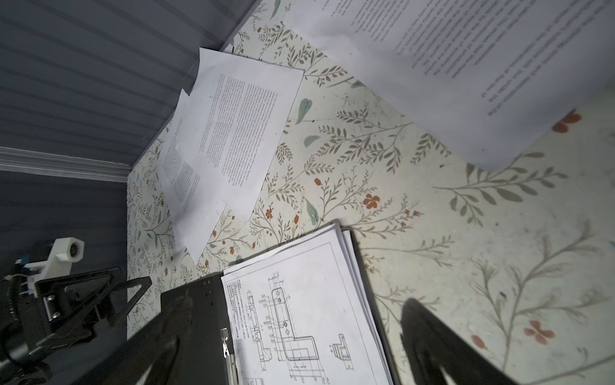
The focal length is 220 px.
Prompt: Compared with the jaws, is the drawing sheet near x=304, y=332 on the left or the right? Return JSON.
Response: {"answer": "right"}

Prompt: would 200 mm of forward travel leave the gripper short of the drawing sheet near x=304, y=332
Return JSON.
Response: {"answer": false}

